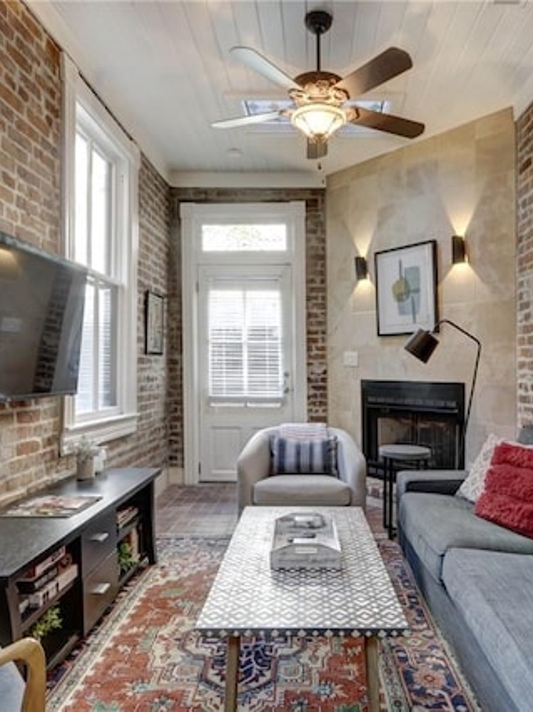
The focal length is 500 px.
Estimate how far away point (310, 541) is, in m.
1.996
